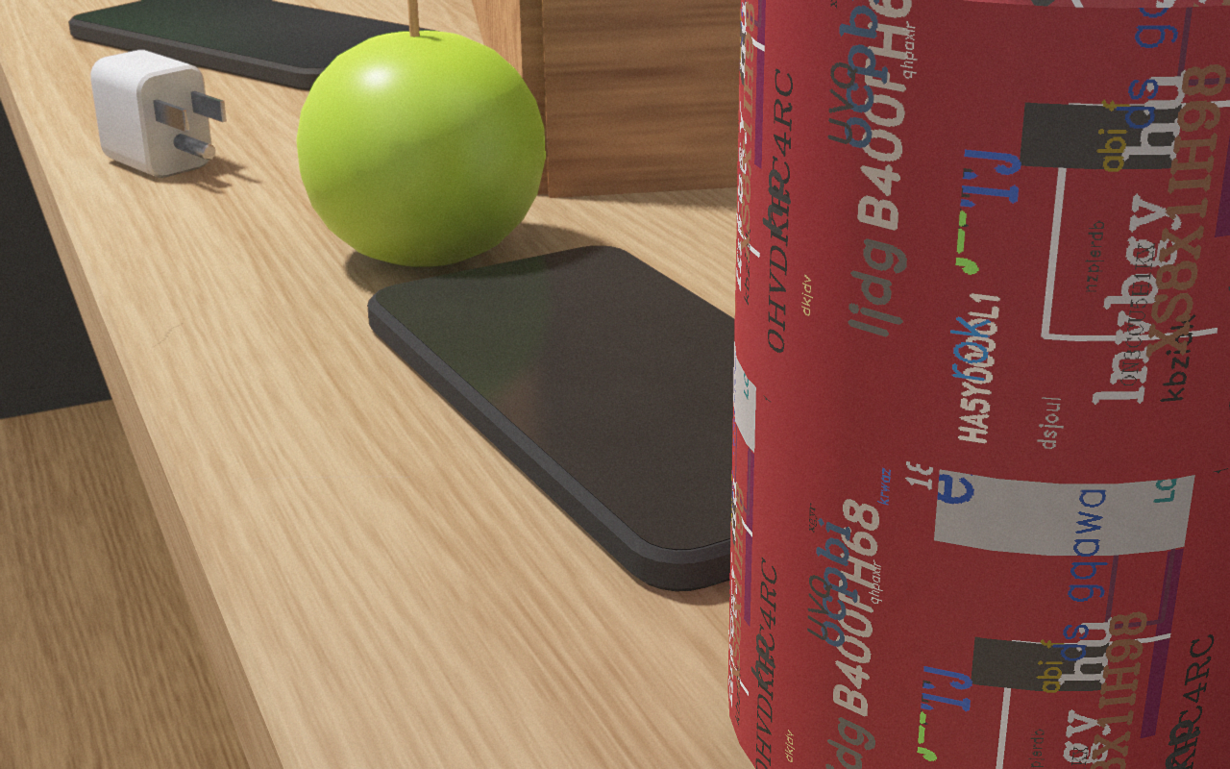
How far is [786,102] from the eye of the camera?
0.625 feet

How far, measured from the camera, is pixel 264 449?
33.8 cm

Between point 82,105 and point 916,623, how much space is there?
0.455m

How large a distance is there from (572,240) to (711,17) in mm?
76

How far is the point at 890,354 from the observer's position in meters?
0.189

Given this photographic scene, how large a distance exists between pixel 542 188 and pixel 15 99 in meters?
0.227

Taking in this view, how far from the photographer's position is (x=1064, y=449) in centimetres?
18.6

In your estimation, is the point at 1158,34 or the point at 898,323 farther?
the point at 898,323

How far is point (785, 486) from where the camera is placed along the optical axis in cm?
20.9

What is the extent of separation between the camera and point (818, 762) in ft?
0.719

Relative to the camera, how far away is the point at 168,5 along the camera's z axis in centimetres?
68.4

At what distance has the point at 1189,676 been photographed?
0.202 metres

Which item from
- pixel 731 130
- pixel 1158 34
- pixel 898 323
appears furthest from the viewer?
pixel 731 130

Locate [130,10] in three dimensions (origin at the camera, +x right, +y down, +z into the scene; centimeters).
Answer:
(-19.8, -15.3, 67.6)

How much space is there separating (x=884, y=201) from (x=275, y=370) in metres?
0.219

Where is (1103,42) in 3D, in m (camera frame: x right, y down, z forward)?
(0.049, -0.034, 0.166)

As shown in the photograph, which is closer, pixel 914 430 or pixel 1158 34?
pixel 1158 34
